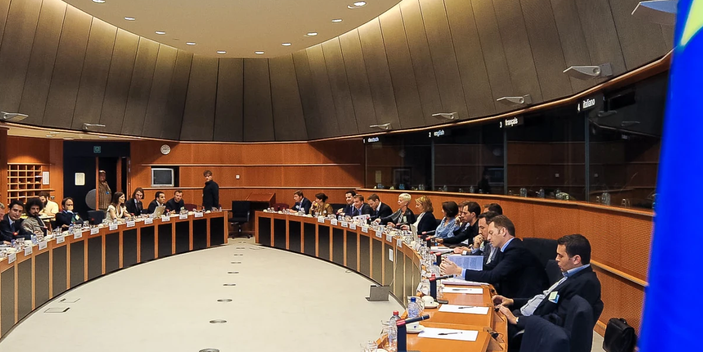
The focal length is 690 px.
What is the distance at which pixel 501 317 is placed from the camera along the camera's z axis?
17.1 feet

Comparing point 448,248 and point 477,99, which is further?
point 477,99

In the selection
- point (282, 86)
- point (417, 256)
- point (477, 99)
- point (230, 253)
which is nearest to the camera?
point (417, 256)

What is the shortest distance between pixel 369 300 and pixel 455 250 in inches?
57.3

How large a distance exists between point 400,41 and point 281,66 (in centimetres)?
477

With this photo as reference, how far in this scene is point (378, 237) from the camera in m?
10.4

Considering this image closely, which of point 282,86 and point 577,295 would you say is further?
point 282,86

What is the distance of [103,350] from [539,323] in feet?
14.6

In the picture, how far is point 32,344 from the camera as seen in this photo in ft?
22.2

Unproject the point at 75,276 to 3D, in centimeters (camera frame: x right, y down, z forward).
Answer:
(-404, 145, 981)

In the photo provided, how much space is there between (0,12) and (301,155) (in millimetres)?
8875

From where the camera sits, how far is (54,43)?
37.9ft

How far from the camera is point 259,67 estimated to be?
1685 cm

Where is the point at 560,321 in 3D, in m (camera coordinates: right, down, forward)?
(1.32, 0.92, 4.67)

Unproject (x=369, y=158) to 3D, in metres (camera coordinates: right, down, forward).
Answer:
(0.37, -0.45, 16.61)

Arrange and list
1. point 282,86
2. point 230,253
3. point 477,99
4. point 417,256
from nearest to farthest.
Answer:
point 417,256
point 477,99
point 230,253
point 282,86

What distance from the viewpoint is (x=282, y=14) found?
9.49 meters

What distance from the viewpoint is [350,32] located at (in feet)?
46.3

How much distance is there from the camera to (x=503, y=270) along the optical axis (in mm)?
6421

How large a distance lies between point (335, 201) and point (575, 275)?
12.7 metres

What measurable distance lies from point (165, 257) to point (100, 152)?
4.55m

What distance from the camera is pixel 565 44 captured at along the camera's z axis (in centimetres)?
751

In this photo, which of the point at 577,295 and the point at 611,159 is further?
the point at 611,159
